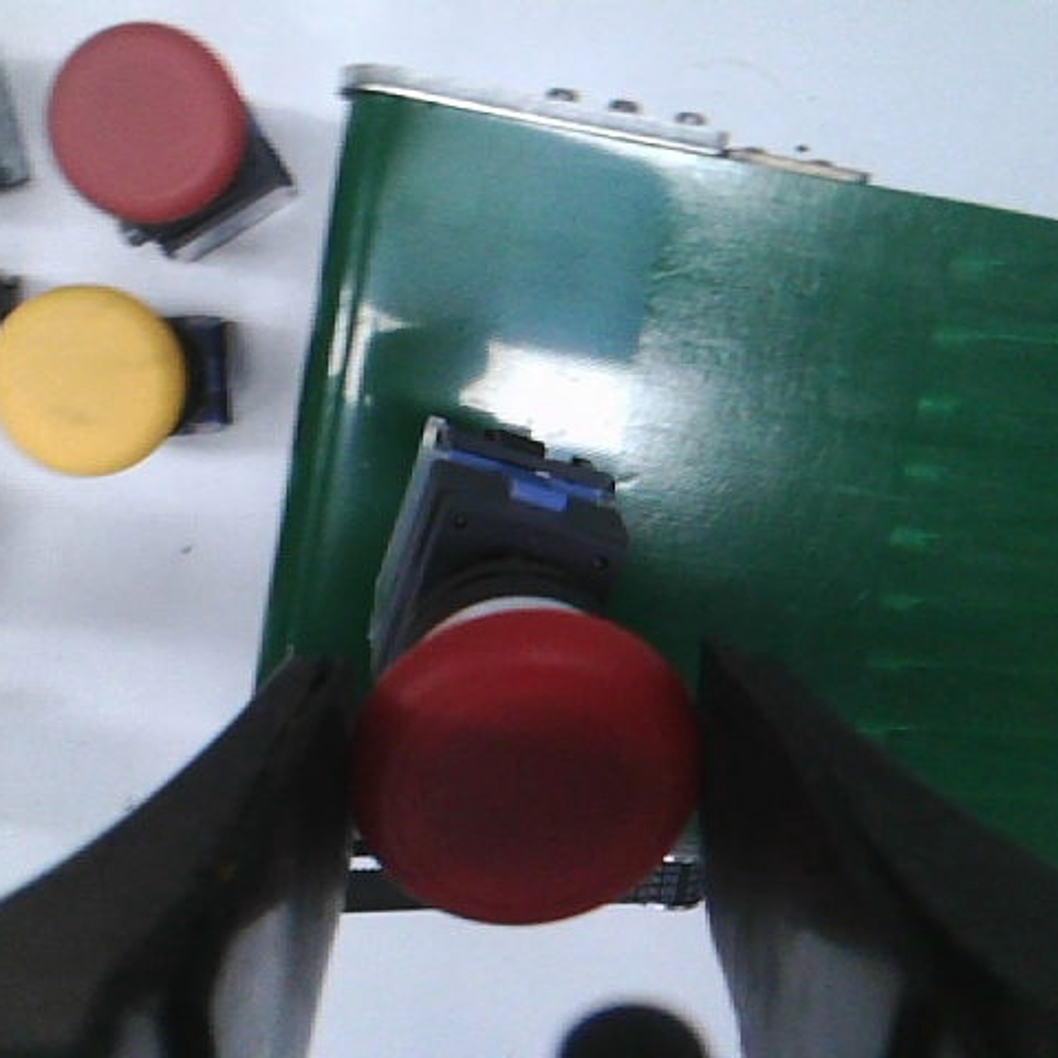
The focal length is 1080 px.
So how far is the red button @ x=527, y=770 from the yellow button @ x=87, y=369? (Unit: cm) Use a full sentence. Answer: In the real scene, the red button @ x=527, y=770 and the yellow button @ x=87, y=369 are separated by 14.5 cm, point to point.
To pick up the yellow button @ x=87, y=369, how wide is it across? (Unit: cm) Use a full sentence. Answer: The true width of the yellow button @ x=87, y=369 is 3.7 cm.
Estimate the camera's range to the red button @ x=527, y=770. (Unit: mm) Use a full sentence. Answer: From where the picture was taken, the red button @ x=527, y=770 is about 113 mm away.
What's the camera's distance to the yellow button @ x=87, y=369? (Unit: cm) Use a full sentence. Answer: The camera is separated from the yellow button @ x=87, y=369 by 21.7 cm.
